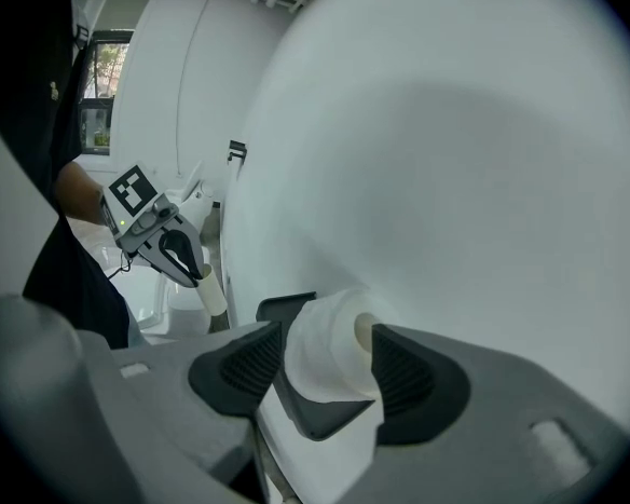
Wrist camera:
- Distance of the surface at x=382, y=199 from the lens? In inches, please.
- 6.9in
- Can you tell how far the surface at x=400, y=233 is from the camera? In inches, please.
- 6.2in
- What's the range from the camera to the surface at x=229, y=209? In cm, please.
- 87.9cm
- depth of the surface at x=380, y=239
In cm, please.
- 17.8cm
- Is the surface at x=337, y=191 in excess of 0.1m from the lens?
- yes
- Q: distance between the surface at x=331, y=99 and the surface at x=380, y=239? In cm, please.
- 28.0cm
